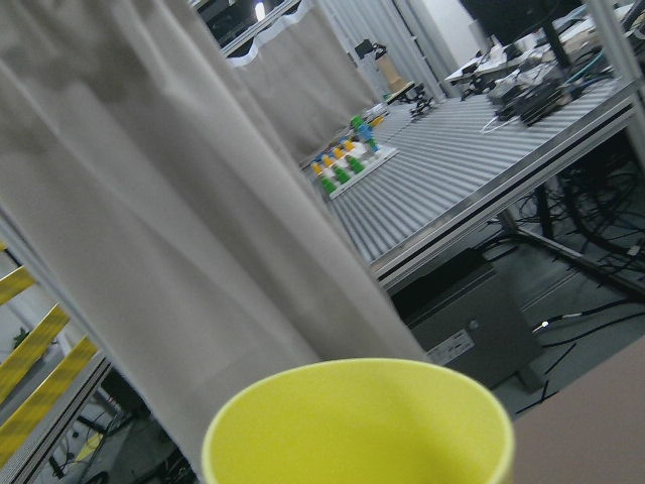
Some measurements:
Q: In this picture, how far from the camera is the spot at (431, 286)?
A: About 139.7 cm.
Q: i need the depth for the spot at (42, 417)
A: About 156.1 cm.
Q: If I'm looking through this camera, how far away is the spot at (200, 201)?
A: About 90.6 cm.
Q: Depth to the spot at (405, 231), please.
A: About 101.4 cm.
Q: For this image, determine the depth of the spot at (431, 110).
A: About 208.7 cm.
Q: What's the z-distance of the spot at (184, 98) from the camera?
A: About 80.4 cm.
